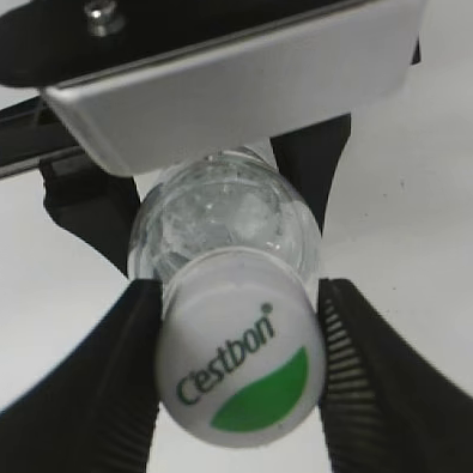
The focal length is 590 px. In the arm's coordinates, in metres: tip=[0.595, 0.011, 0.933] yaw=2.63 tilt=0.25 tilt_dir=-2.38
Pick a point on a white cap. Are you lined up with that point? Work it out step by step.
White cap: pixel (238, 349)
Where the gripper would land: (242, 324)
Offset right in the picture: about -0.002 m
Offset up in the picture: about 0.006 m (measured parallel to the ground, though from here the point appears below the landing spot)
Picture right, in the arm's axes = (cos(yaw), sin(yaw)) = (cos(2.63), sin(2.63)) = (-0.872, 0.490)
Picture up, in the arm's axes = (-sin(yaw), cos(yaw)) = (-0.490, -0.872)
Move = offset right * picture right + offset up * picture up = -0.002 * (-0.872, 0.490) + 0.006 * (-0.490, -0.872) = (-0.001, -0.006) m
Target = tip + move = (0.595, 0.011) + (-0.001, -0.006) = (0.594, 0.005) m
Distance to move = sqrt((-0.001)^2 + (-0.006)^2) = 0.006 m
Lined up (within 0.02 m)? 0.006 < 0.02, so yes
